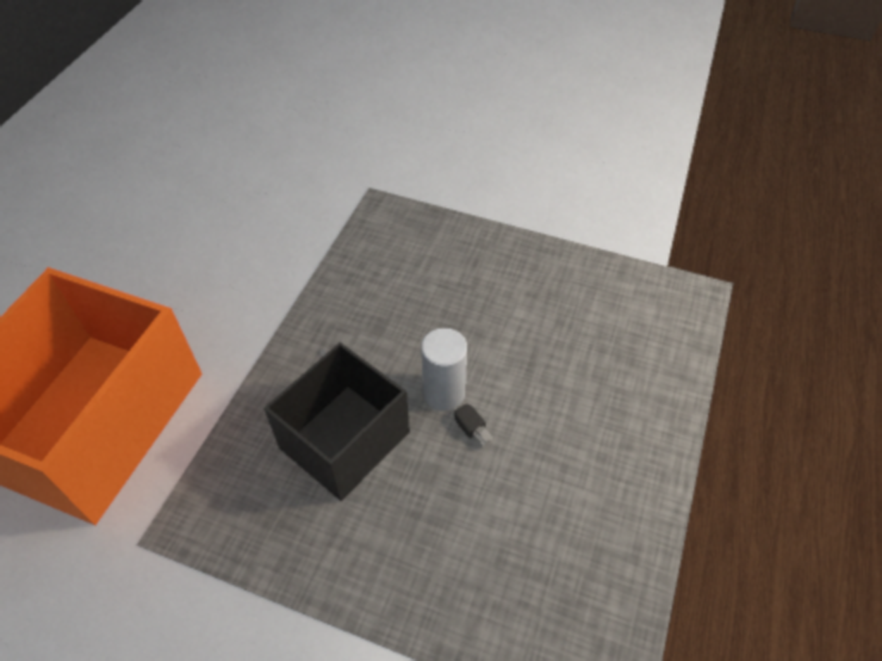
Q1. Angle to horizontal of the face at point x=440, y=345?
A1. 0 deg

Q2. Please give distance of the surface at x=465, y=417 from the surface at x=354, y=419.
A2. 10cm

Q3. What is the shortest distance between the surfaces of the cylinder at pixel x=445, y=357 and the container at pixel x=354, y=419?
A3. 3cm

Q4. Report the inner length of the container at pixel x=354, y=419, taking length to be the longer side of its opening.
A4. 8cm

